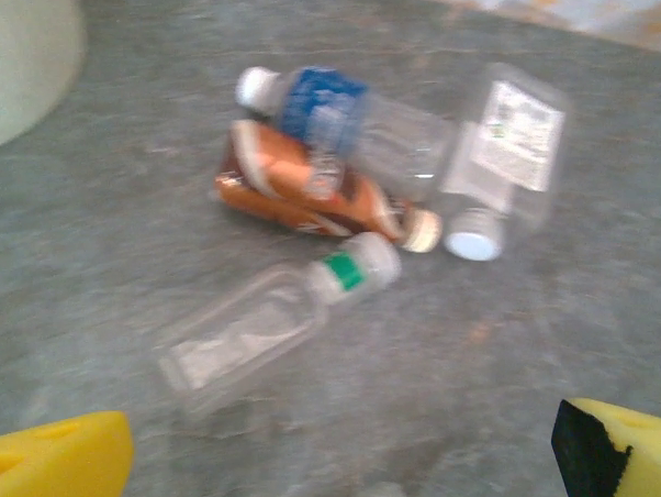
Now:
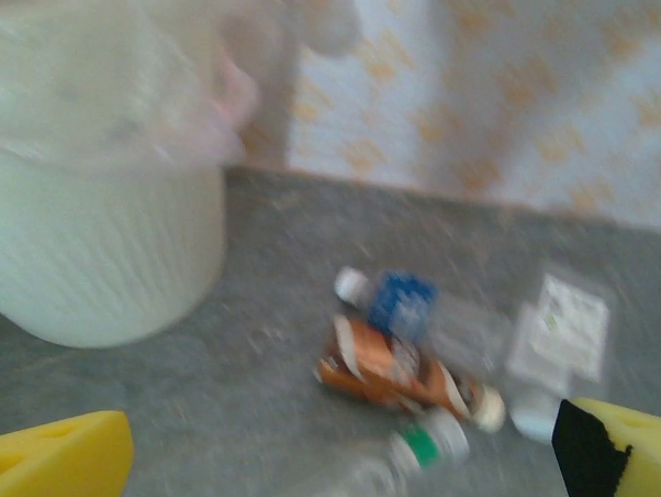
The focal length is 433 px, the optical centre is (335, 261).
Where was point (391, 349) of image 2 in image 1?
[308, 161]
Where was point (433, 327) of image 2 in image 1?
[360, 132]
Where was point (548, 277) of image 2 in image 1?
[497, 83]
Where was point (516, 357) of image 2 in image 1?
[456, 173]
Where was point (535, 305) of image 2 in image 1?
[481, 110]
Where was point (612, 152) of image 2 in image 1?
out of view
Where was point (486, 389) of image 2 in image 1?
[421, 208]
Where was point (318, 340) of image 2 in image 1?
[219, 158]
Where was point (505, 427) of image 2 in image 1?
[439, 247]
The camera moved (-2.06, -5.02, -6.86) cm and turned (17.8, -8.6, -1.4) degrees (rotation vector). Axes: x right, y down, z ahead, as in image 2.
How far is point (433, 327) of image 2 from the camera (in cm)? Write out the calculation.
Same point in image 1: (360, 132)
Lens distortion: small
Without the rotation = (360, 132) rotated by (-17.8, 8.6, 1.4) degrees = (426, 271)
Shift in y = 271 - 327 = -56 px
Pixels from centre = 271 - 261 = 10 px
Depth = (focal length * move down - pixels from centre * move ahead) / shift = (433 * (-5.02) - 10 * (-6.86)) / (-56) = (-2173.66 - (-68.6)) / (-56) = -2105.06 / (-56) = 37.6 cm
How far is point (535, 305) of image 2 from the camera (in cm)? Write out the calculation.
Same point in image 1: (481, 110)
Lens distortion: small
Without the rotation = (481, 110) rotated by (-17.8, 8.6, 1.4) degrees = (549, 250)
Shift in y = 250 - 305 = -55 px
Pixels from centre = 250 - 261 = -11 px
Depth = (focal length * move down - pixels from centre * move ahead) / shift = (433 * (-5.02) - (-11) * (-6.86)) / (-55) = (-2173.66 - 75.46) / (-55) = -2249.12 / (-55) = 40.9 cm
